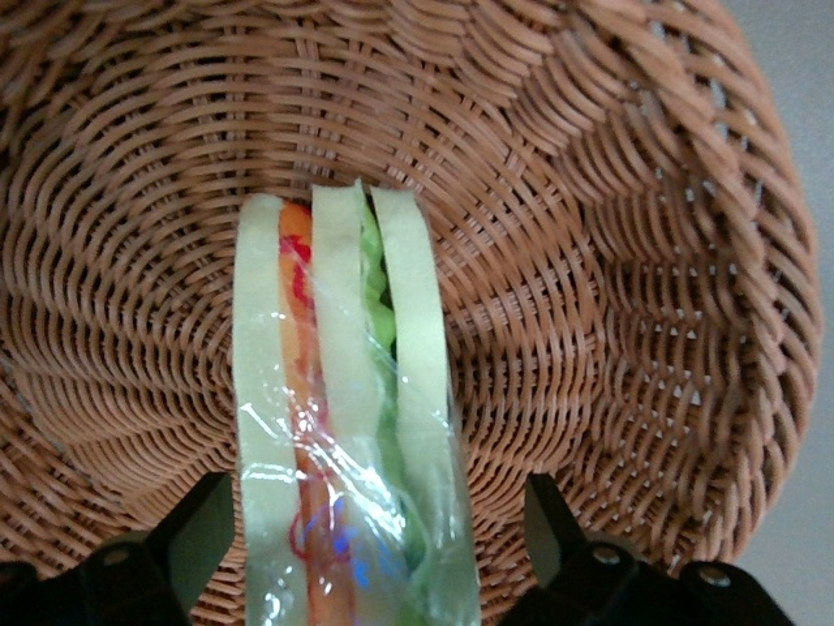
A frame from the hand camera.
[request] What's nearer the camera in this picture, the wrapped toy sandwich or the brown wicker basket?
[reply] Depth-wise, of the wrapped toy sandwich and the brown wicker basket, the nearer is the wrapped toy sandwich.
